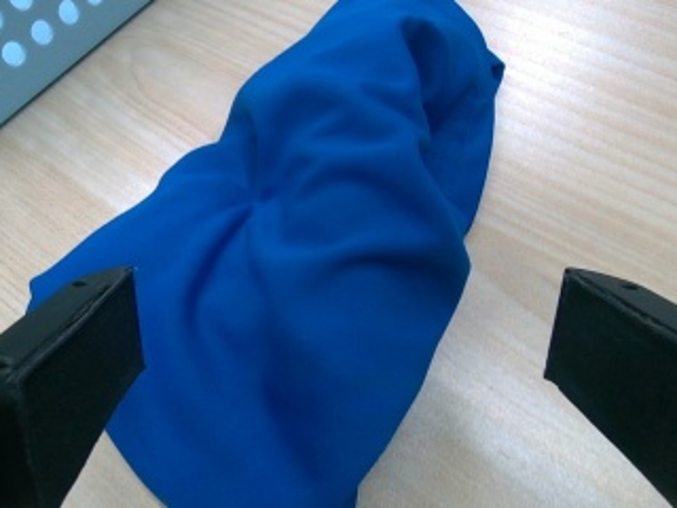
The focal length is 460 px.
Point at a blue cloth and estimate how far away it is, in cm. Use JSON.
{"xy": [288, 240], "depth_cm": 12.5}
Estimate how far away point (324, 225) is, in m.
0.118
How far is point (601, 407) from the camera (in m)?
0.080
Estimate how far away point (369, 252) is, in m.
0.109
